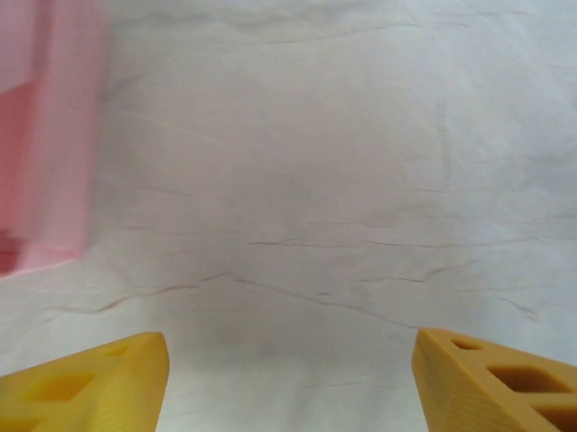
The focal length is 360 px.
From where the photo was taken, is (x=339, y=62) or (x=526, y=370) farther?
(x=339, y=62)

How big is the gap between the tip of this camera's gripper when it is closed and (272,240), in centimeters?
6.5

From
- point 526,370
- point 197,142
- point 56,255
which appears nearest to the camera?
point 526,370

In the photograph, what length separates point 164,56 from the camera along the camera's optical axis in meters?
0.160

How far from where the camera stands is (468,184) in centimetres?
17.4

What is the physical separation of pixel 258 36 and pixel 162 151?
7.3 cm

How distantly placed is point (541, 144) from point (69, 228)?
22.8 centimetres

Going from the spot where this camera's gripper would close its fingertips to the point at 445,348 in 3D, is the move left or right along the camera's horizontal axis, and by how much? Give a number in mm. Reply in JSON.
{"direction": "right", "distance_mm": 34}

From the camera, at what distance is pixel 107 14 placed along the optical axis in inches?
6.28

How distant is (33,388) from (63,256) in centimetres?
8.2

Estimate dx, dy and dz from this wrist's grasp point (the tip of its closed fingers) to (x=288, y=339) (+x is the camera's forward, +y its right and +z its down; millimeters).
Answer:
(53, 0, 16)

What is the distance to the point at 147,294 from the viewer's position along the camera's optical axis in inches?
5.53

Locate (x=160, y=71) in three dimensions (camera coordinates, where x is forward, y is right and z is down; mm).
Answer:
(159, -56, -66)

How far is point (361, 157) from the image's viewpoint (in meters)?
0.167

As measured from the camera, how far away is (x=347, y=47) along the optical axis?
17.7 cm

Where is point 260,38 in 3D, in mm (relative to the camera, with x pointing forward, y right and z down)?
(170, -12, -86)

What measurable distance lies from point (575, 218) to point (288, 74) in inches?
6.44

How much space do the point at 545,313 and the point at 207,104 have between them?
18.7cm

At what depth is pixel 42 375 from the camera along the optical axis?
69mm

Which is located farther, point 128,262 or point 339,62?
point 339,62

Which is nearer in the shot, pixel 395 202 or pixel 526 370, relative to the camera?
pixel 526 370

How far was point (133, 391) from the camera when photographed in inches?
2.97

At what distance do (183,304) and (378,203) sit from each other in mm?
96

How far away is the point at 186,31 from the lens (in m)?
0.164

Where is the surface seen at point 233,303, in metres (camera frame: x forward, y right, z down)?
(0.145, -0.021, 0.036)

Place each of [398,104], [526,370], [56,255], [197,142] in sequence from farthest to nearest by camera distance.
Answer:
[398,104]
[197,142]
[56,255]
[526,370]

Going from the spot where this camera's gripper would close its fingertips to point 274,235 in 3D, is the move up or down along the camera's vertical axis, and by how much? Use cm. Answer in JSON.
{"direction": "up", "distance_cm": 2.7}
